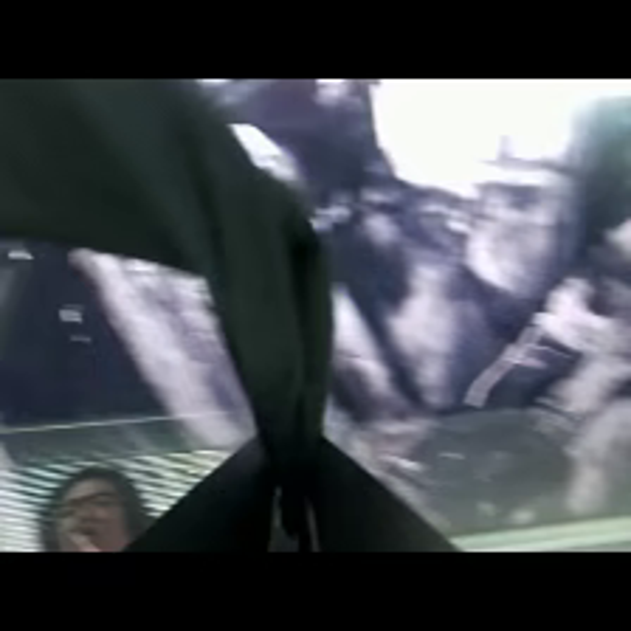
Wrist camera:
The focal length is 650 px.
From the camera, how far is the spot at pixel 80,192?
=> ~7.8 inches
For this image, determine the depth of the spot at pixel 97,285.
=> ~8.5 inches
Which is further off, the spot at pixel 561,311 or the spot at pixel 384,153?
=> the spot at pixel 561,311
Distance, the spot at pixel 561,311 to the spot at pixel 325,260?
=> ~3.8 inches
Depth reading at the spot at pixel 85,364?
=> ~9.0 inches
